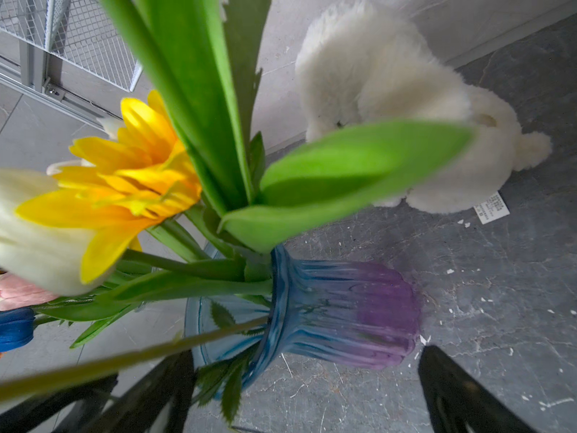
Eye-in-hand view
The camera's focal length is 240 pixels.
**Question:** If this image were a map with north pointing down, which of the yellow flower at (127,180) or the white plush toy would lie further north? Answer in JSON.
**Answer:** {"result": "the yellow flower"}

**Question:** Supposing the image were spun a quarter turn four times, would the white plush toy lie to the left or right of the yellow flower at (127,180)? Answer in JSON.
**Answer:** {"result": "right"}

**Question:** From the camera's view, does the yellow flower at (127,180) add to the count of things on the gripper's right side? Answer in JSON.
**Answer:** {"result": "no"}

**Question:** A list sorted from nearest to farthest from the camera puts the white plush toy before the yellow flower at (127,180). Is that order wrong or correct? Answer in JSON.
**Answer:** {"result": "wrong"}

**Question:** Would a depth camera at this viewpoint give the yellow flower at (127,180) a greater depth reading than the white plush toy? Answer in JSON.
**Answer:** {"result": "no"}

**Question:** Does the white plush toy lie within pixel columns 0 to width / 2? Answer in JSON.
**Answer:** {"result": "no"}

